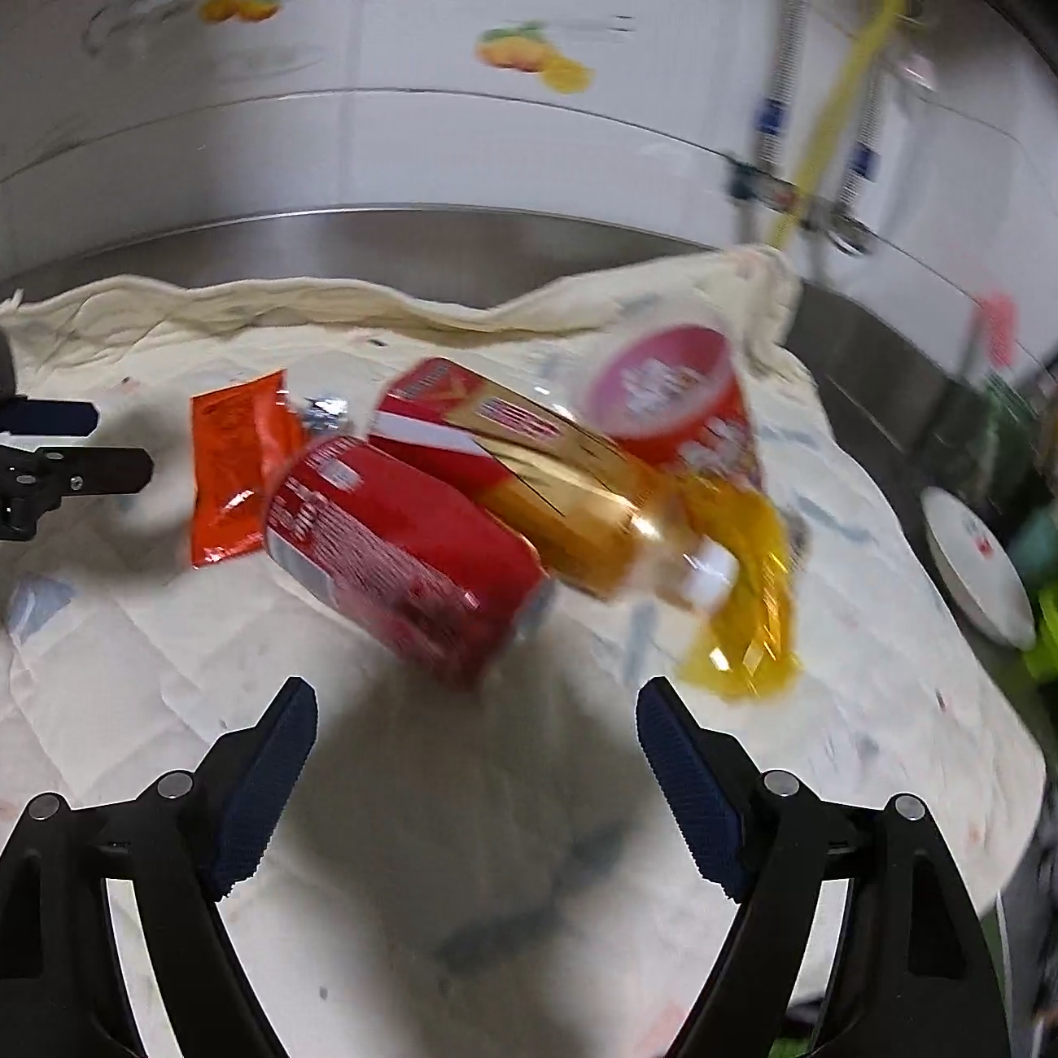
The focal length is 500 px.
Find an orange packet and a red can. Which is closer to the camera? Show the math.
Orange packet: at (238, 463), depth: about 22.5 cm
Red can: at (402, 553), depth: about 16.5 cm
Comparison: 16.5 < 22.5
Closer: red can
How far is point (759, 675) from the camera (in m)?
0.182
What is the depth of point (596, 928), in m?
0.138
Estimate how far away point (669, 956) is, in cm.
13.0
